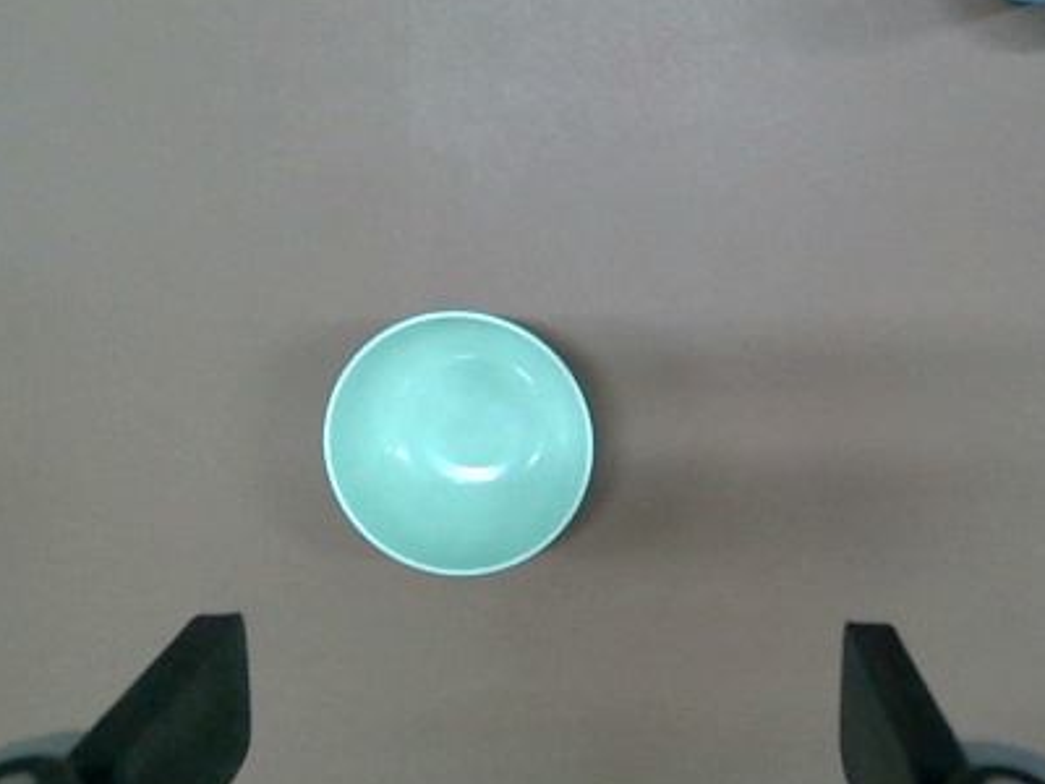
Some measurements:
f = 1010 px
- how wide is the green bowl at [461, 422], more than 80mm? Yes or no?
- Yes.
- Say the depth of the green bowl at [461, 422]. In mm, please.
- About 552mm.
